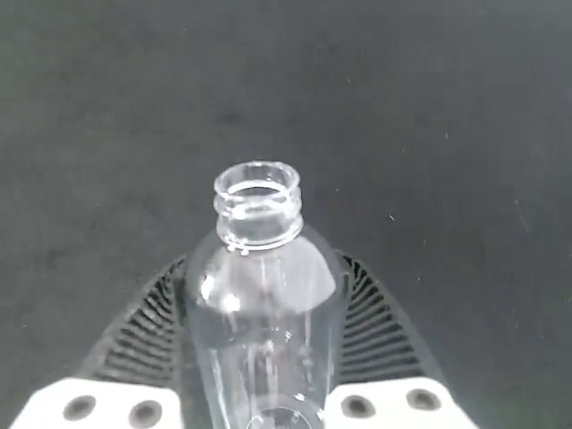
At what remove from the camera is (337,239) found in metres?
0.21

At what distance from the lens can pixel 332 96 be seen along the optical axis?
20.9 centimetres

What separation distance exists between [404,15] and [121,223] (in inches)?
7.08

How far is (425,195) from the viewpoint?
0.693ft

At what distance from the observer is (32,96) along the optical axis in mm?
211

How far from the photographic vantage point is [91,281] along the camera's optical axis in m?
0.21

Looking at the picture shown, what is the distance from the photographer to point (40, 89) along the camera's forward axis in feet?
0.69

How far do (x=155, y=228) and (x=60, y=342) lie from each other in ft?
0.26

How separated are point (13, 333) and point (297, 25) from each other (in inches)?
8.55

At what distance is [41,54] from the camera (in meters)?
0.21

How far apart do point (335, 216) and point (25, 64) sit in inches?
7.06

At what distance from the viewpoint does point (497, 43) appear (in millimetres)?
209

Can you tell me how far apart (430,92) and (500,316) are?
123 mm

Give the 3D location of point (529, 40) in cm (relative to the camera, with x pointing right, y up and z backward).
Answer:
(12.7, 8.7, -20.9)

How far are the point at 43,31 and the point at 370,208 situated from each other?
0.632ft

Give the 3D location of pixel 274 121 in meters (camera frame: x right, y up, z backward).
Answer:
(-0.003, 0.046, -0.209)

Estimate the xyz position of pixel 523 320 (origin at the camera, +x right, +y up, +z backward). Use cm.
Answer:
(12.7, -5.8, -21.5)

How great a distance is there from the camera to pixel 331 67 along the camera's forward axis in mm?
208
